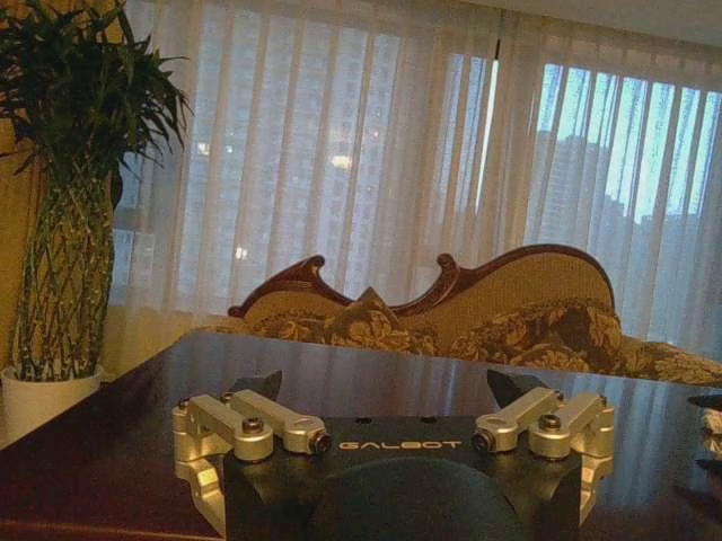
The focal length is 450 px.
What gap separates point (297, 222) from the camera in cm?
243.1

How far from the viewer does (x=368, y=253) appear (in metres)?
2.49

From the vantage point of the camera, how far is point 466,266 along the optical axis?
8.187ft

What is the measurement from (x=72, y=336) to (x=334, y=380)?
66.43 inches

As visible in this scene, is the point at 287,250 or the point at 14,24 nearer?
the point at 14,24

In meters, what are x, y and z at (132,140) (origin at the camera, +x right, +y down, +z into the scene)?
(-0.804, -0.470, 1.524)

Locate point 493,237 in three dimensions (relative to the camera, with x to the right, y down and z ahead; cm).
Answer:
(74.4, -22.4, 256.6)

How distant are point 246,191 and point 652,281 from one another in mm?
2420

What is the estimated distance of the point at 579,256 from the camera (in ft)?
6.30

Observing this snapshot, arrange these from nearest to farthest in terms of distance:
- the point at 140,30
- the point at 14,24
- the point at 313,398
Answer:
the point at 313,398
the point at 14,24
the point at 140,30

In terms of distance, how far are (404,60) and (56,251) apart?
190.8cm

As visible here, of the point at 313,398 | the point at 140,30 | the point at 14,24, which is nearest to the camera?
the point at 313,398

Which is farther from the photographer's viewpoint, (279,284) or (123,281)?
(123,281)

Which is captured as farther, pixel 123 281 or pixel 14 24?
pixel 123 281

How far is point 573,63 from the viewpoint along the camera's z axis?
8.271ft

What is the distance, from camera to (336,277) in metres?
2.48

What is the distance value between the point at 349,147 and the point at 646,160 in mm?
1749

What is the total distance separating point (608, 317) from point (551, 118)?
1355 millimetres

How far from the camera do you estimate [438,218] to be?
8.223ft

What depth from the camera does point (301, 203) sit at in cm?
242.4

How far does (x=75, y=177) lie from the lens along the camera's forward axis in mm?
1595

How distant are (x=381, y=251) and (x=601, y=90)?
1579 millimetres

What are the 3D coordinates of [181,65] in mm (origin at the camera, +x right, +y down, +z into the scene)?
(-963, -1102, 2305)
